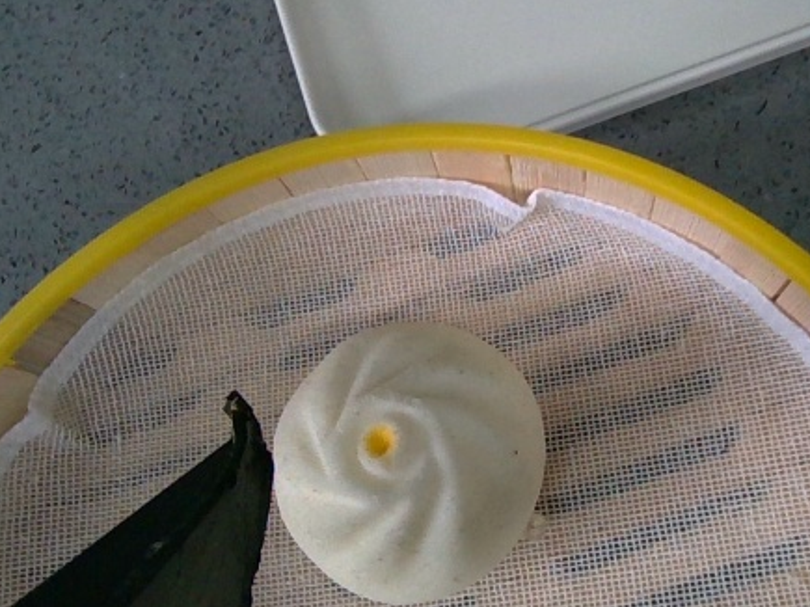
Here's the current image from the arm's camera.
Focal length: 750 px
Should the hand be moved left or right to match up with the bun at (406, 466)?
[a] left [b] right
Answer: [a]
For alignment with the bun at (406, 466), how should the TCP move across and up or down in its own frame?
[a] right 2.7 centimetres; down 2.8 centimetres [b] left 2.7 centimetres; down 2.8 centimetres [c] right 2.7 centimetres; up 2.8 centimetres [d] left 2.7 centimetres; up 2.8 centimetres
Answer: [b]
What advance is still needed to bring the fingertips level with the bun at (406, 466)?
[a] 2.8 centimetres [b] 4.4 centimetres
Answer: [a]
